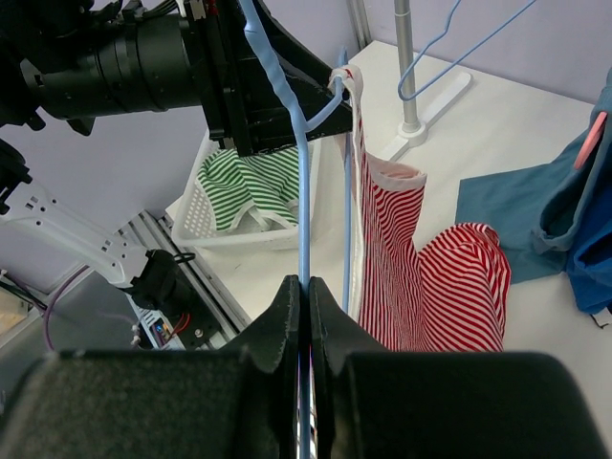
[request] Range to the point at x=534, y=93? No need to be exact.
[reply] Close to 72 centimeters.
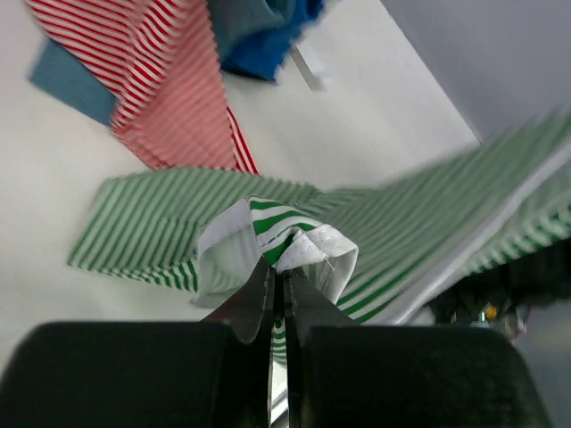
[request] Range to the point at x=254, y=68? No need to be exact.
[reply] Close to 46 centimeters.
